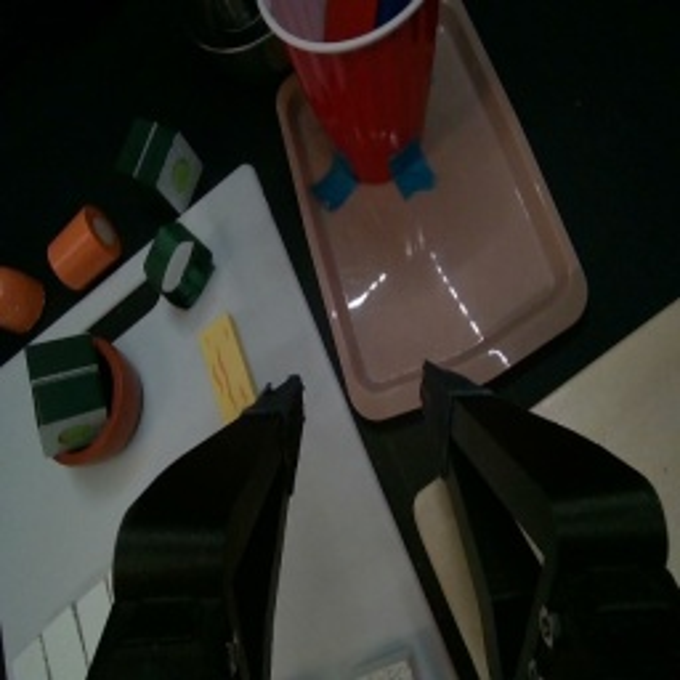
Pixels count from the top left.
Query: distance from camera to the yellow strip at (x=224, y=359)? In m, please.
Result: Estimated at 0.284 m.
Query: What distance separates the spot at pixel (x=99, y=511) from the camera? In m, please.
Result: 0.294 m.
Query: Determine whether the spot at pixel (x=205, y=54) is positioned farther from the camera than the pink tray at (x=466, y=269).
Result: yes
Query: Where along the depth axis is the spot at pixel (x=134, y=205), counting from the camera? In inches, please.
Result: Estimated at 14.0 in.
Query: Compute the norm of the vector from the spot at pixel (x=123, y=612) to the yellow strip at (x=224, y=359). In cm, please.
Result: Straight line: 22.0 cm.
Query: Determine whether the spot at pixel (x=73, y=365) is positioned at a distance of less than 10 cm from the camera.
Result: no
